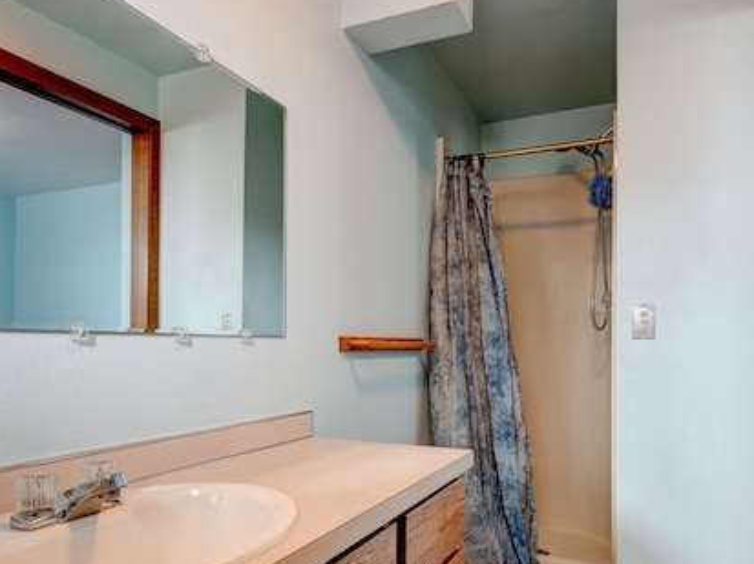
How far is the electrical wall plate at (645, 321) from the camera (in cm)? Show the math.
Opposite edges: (644, 303), (644, 340)
Physical size ≈ 12.5 cm
Size in the image = 340 - 303 = 37 px
Focal length ≈ 540 px
Distance from the camera = focal length × physical size / size in the image = 540 × 12.5 / 37 = 182.4 cm
